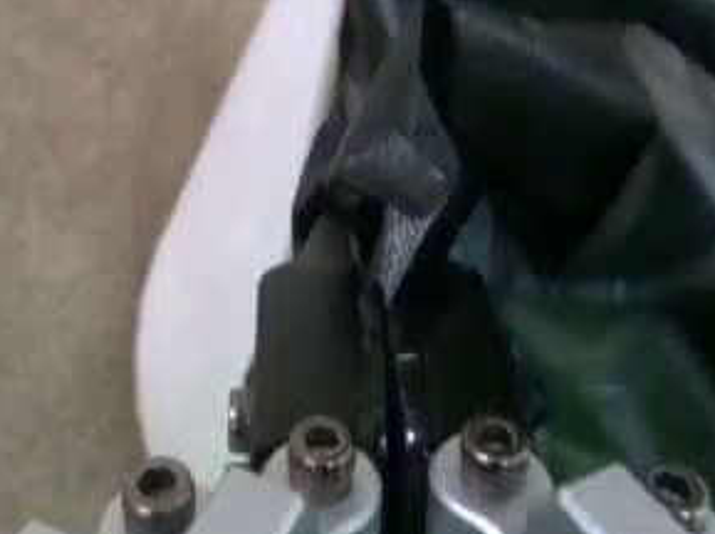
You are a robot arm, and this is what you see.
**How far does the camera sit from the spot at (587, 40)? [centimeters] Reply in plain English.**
Seen from the camera, the spot at (587, 40) lies at a depth of 12.2 cm.

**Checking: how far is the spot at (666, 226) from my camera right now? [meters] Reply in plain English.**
Seen from the camera, the spot at (666, 226) lies at a depth of 0.116 m.

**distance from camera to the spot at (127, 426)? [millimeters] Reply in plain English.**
The spot at (127, 426) lies at roughly 374 mm from the camera.

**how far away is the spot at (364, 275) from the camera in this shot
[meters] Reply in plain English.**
Measured from the camera, the spot at (364, 275) is 0.116 m away.

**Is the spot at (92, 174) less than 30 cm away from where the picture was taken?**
No

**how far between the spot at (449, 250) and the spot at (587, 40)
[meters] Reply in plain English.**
Straight-line distance, the spot at (449, 250) to the spot at (587, 40): 0.031 m.

